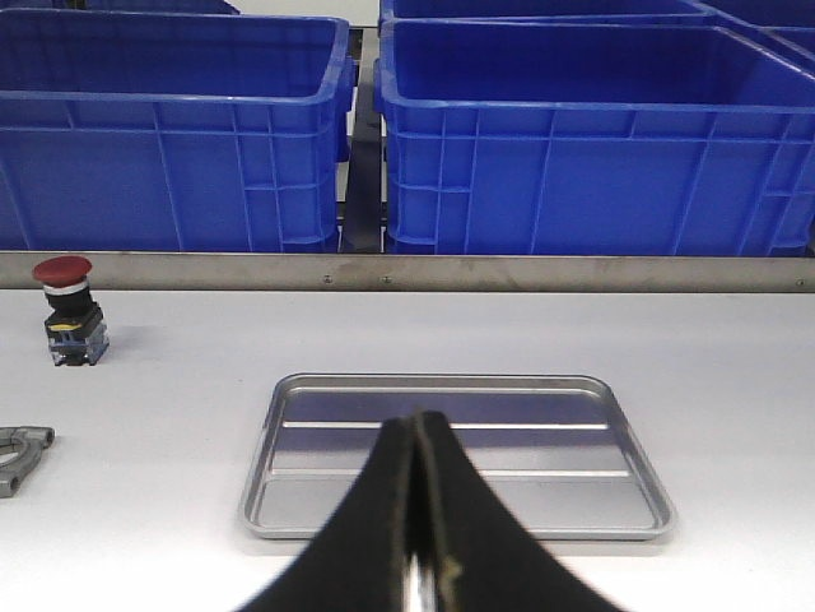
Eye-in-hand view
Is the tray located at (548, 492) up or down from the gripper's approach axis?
down

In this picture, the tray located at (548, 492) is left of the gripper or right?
right

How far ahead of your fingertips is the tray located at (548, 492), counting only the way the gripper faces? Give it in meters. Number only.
0.203

